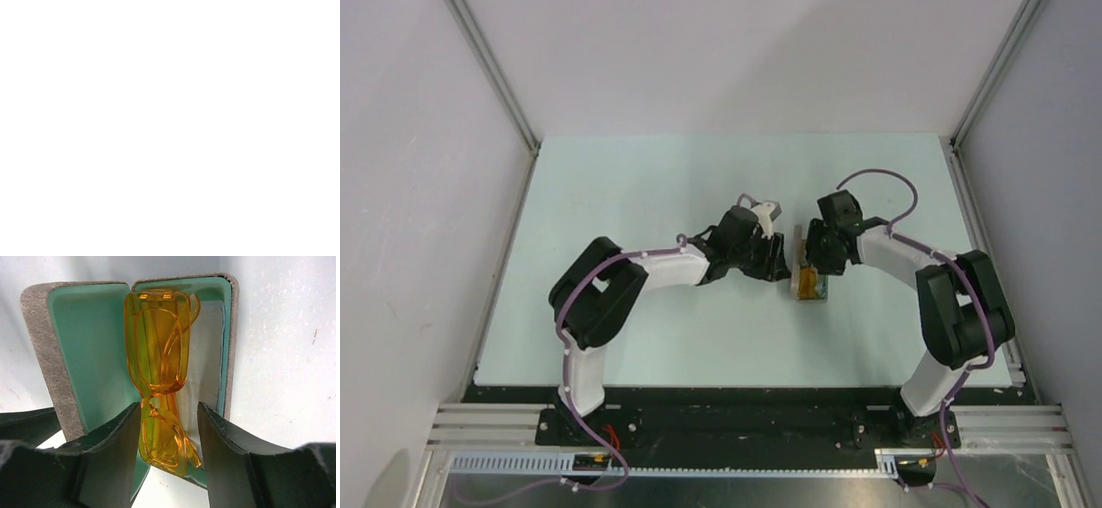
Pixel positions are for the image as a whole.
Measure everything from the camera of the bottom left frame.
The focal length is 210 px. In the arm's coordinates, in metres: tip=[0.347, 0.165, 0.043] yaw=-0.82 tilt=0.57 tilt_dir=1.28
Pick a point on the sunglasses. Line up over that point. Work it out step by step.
Sunglasses: at (157, 350)
Spot straight below the gripper: (171, 398)
Error right in the picture ≈ -0.007 m
Error up in the picture ≈ 0.039 m
Picture right, in the arm's axes = (cos(yaw), sin(yaw)) = (cos(-0.82), sin(-0.82)) = (0.682, -0.731)
Picture up, in the arm's axes = (-sin(yaw), cos(yaw)) = (0.731, 0.682)
Move = error right * picture right + error up * picture up = -0.007 * (0.682, -0.731) + 0.039 * (0.731, 0.682) = (0.024, 0.032) m
Target = tip + move = (0.347, 0.165) + (0.024, 0.032) = (0.371, 0.197) m
Distance to move = sqrt(0.024^2 + 0.032^2) = 0.040 m
Lined up before moving (within 0.02 m)? 0.040 >= 0.02, so no
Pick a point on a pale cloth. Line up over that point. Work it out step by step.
Pale cloth: at (210, 361)
Spot straight below the gripper: (171, 398)
Error right in the picture ≈ 0.026 m
Error up in the picture ≈ 0.031 m
Picture right, in the arm's axes = (cos(yaw), sin(yaw)) = (cos(-0.82), sin(-0.82)) = (0.682, -0.731)
Picture up, in the arm's axes = (-sin(yaw), cos(yaw)) = (0.731, 0.682)
Move = error right * picture right + error up * picture up = 0.026 * (0.682, -0.731) + 0.031 * (0.731, 0.682) = (0.040, 0.002) m
Target = tip + move = (0.347, 0.165) + (0.040, 0.002) = (0.387, 0.167) m
Distance to move = sqrt(0.040^2 + 0.002^2) = 0.040 m
Lined up before moving (within 0.02 m)? 0.040 >= 0.02, so no
